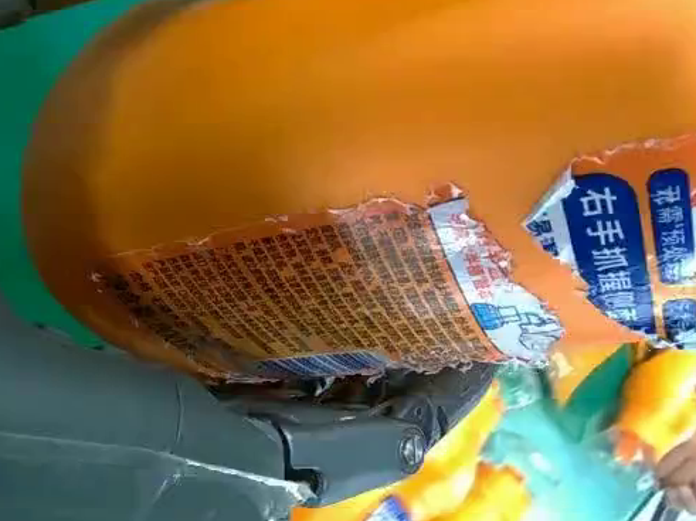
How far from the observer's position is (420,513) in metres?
0.34

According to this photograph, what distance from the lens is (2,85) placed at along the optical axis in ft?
0.69

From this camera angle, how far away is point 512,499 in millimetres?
422

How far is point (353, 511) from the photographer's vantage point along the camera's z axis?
0.32m

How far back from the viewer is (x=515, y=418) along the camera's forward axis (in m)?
0.48

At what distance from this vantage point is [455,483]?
1.113ft

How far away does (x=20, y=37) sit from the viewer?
0.682ft

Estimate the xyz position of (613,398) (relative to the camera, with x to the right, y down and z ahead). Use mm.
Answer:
(254, 132, 576)

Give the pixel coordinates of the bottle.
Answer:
(447, 160)

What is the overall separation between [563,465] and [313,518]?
342 millimetres

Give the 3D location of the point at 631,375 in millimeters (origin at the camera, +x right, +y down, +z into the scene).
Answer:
(265, 108, 561)

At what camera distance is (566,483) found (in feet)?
1.93
